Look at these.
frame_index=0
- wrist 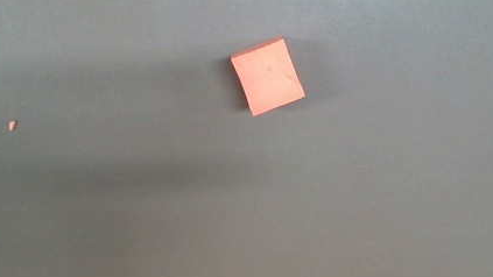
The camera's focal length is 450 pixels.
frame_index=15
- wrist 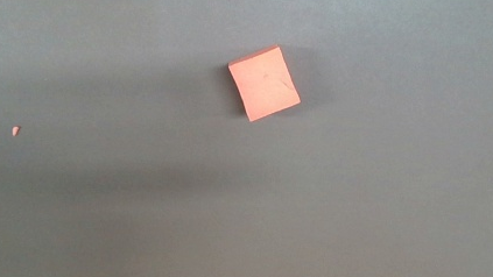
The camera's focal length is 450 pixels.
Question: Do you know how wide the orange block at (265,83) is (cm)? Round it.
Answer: Just about 6 cm.

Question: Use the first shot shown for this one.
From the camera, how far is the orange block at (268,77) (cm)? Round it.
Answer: Its depth is about 47 cm.

